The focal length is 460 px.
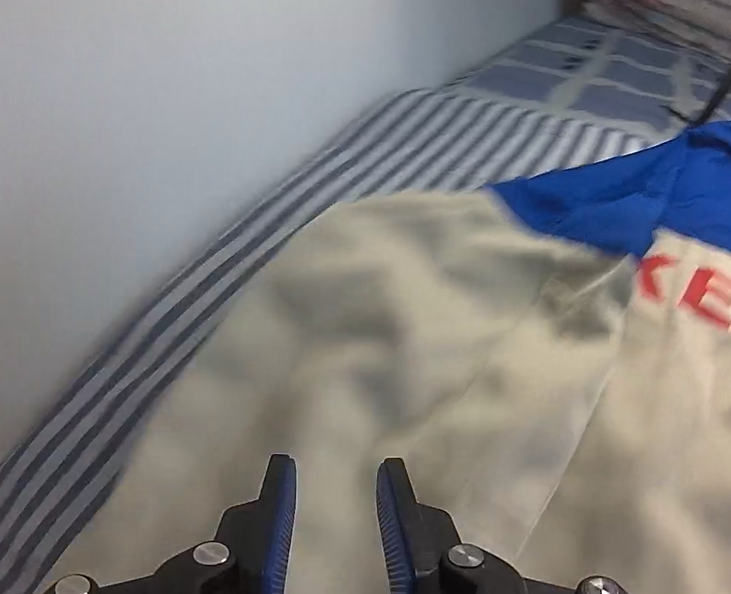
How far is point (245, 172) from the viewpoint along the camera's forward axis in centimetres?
41.4

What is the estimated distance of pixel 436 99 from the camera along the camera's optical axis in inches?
20.69

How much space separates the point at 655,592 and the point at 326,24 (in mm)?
517

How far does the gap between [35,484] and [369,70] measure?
52.7 centimetres

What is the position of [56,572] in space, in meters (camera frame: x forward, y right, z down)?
(0.186, -0.181, 0.160)

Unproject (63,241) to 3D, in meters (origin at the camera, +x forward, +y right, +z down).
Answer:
(0.290, -0.228, -0.048)

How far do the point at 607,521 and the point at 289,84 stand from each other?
1.427 feet

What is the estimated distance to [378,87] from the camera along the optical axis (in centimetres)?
51.5

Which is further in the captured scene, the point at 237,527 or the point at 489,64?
the point at 489,64

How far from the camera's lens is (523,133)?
453 millimetres

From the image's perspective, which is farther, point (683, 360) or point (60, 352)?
point (60, 352)

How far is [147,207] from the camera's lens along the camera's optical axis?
343 mm

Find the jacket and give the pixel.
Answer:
(474, 427)

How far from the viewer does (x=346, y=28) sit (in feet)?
1.428

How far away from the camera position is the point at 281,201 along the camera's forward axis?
42.1cm

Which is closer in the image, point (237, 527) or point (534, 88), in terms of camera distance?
point (237, 527)

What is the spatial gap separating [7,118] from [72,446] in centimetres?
23.7

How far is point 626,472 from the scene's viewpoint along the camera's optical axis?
0.188 metres
